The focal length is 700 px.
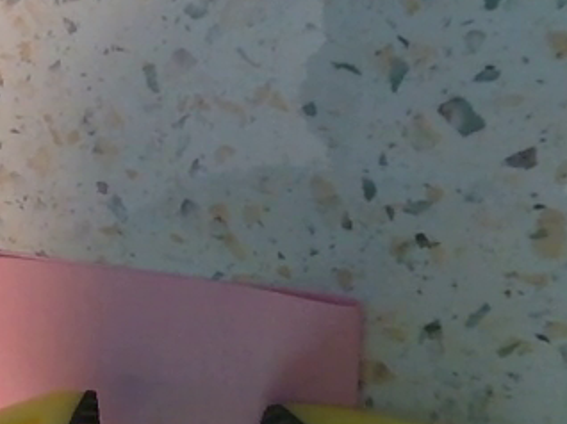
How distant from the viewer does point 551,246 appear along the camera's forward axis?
8.0cm

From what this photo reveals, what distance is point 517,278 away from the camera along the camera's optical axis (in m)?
0.082

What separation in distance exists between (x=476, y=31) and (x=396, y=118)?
0.040ft

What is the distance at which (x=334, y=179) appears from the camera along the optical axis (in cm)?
8.2

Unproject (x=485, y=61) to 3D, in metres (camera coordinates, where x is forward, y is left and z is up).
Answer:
(0.076, -0.021, 0.016)

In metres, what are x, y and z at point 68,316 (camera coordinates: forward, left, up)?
(0.094, 0.030, -0.014)

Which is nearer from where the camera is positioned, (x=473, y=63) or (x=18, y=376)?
(x=473, y=63)

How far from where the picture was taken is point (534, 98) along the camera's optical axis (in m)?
0.076

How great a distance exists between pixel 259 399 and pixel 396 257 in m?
0.026

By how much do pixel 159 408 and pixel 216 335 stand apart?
0.048 ft

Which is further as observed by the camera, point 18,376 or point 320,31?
point 18,376

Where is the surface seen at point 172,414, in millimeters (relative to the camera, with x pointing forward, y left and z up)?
(96, 15, -28)

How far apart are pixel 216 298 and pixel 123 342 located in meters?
0.015

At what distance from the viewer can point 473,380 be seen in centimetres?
8.6

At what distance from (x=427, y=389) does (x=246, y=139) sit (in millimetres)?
37

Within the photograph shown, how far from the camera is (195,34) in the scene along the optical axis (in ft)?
0.264

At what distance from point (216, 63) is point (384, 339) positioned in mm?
38

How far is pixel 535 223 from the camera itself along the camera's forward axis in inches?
3.14

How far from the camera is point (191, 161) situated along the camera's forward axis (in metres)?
0.085

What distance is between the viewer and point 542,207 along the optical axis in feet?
0.260
